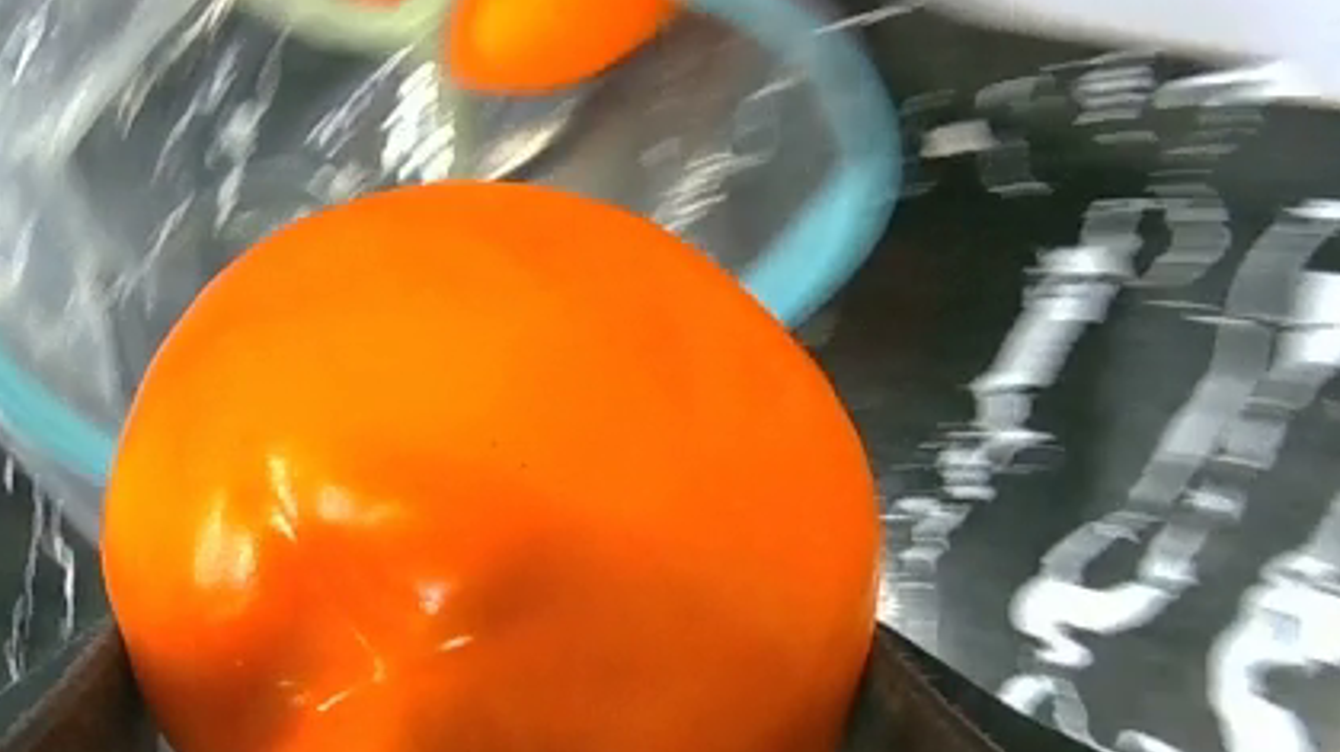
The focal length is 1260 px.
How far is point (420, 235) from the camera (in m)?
0.120
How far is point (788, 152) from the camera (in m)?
0.265
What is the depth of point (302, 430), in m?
0.112
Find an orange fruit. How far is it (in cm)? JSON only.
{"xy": [490, 520], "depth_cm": 10.9}
